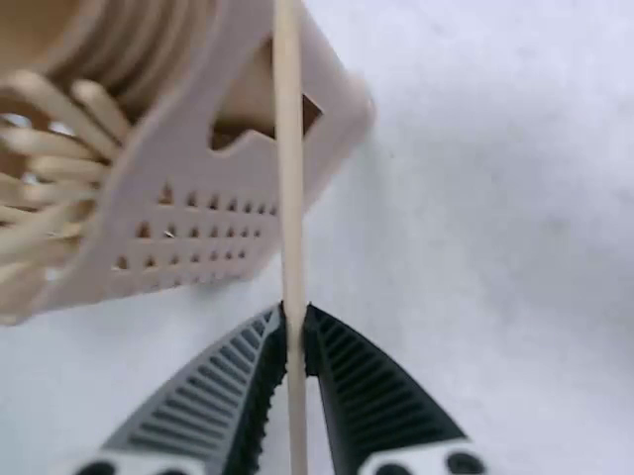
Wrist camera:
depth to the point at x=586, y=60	9 in
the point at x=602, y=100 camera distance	8 in
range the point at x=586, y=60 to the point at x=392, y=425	8 in
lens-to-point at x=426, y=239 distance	10 in
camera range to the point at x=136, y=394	12 in
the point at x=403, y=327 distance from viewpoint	10 in
